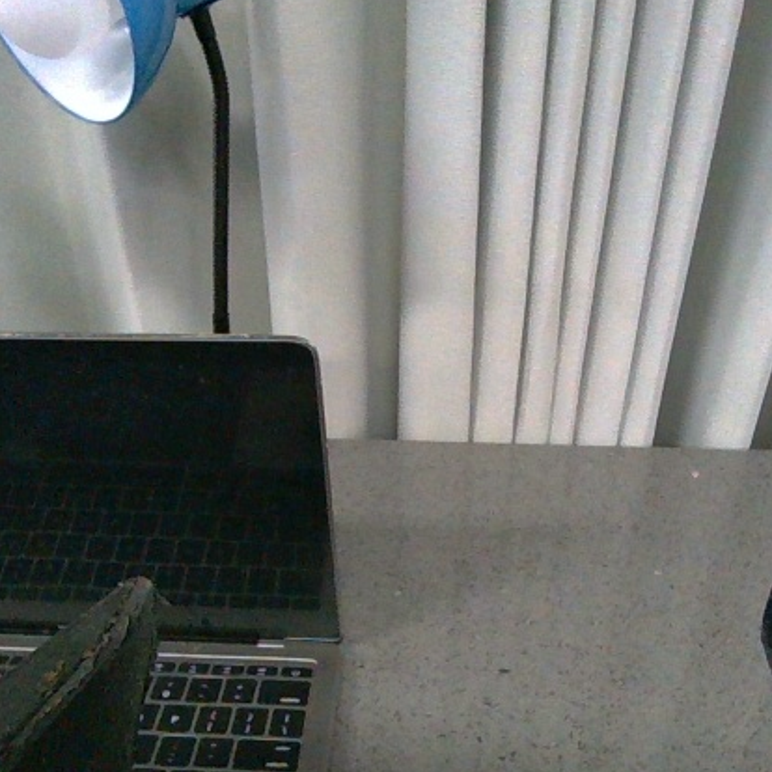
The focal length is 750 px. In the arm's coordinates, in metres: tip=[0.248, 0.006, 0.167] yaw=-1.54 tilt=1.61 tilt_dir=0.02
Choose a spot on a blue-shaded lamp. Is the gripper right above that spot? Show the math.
Blue-shaded lamp: pixel (90, 34)
Spot straight below the gripper: below the picture
Error right in the picture ~ -0.147 m
Error up in the picture ~ 0.324 m
Picture right, in the arm's axes = (cos(yaw), sin(yaw)) = (cos(-1.54), sin(-1.54)) = (0.031, -1.000)
Picture up, in the arm's axes = (-sin(yaw), cos(yaw)) = (1.000, 0.031)
Move = error right * picture right + error up * picture up = -0.147 * (0.031, -1.000) + 0.324 * (1.000, 0.031) = (0.319, 0.157) m
Goal = tip + move = (0.248, 0.006) + (0.319, 0.157) = (0.567, 0.163) m
Distance to move = sqrt(0.319**2 + 0.157**2) = 0.356 m
Lined up (within 0.02 m)? 0.356 >= 0.02, so no
